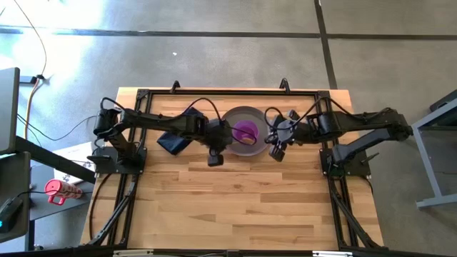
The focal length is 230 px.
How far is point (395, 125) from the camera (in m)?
0.62
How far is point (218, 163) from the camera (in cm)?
83.5
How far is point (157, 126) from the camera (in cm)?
69.9
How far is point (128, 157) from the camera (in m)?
0.89
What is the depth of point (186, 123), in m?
0.73
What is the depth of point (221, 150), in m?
0.88
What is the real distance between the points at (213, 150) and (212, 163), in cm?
5.0
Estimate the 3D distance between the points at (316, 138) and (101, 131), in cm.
61.7
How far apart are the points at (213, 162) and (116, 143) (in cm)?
34.1
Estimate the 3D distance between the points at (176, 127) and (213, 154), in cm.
20.4
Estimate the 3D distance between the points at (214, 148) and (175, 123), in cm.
21.0
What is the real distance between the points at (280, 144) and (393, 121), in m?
0.32
